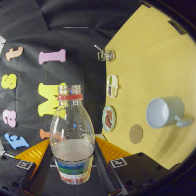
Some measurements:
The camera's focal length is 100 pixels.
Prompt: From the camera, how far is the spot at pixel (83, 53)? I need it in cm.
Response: 81.9 cm from the camera.

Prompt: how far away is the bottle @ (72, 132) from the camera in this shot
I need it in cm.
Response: That's 9.5 cm.

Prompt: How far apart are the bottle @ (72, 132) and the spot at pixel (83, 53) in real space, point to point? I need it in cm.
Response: Best guess: 90.4 cm.

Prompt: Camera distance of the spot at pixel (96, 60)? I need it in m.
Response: About 0.838 m from the camera.

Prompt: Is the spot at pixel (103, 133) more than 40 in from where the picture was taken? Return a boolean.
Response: false

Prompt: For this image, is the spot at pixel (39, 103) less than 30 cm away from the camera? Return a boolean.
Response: false

